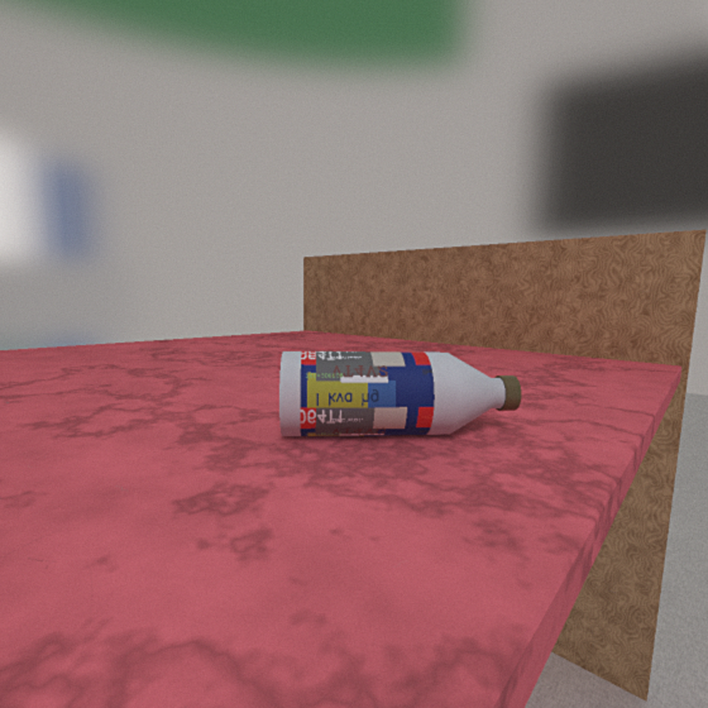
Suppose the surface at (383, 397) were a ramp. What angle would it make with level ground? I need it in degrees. 83
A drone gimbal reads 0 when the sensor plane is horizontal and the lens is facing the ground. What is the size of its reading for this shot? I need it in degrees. 82
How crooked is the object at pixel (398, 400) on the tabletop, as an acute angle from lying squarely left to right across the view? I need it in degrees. 5
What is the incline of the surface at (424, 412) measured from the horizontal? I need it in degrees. 77
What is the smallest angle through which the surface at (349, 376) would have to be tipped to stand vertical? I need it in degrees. 36
